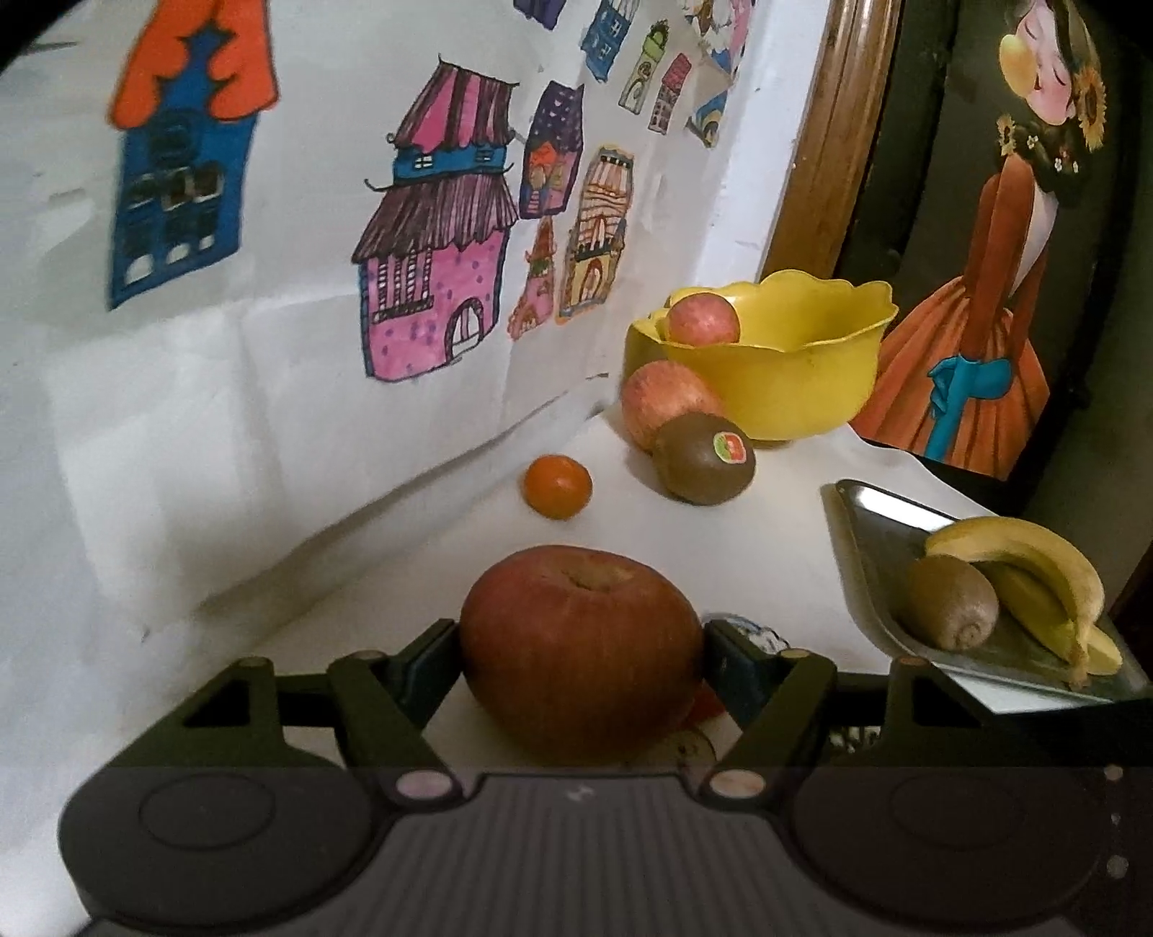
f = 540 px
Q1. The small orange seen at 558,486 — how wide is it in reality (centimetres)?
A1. About 3.4 centimetres across.

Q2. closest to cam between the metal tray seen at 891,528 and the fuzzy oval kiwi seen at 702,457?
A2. The fuzzy oval kiwi is closer.

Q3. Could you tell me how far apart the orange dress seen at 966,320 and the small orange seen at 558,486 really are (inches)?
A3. About 35.7 inches.

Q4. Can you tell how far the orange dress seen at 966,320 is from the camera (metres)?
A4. Its depth is about 0.734 metres.

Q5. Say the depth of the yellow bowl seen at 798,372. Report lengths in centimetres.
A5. Somewhere near 33.7 centimetres.

